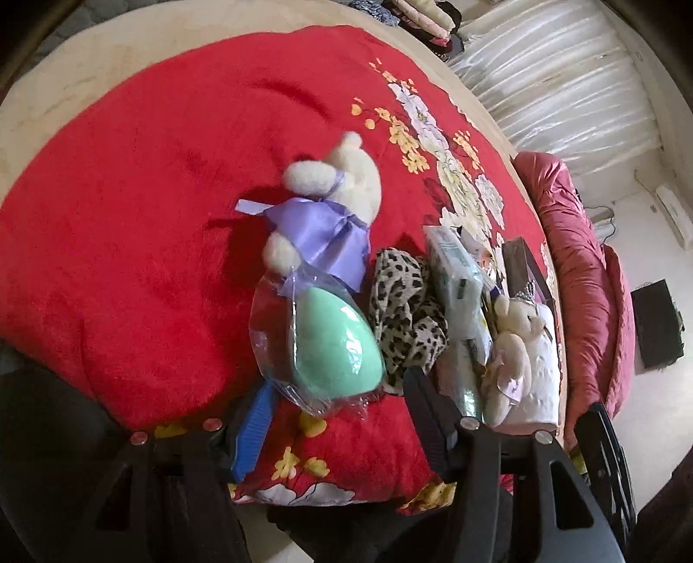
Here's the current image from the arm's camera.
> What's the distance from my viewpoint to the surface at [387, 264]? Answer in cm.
14.0cm
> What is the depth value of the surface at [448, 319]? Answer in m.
0.155m
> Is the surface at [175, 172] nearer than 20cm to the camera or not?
yes
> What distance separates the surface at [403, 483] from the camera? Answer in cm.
16.4cm
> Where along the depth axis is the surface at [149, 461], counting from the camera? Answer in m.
0.054m
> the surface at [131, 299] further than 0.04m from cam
yes
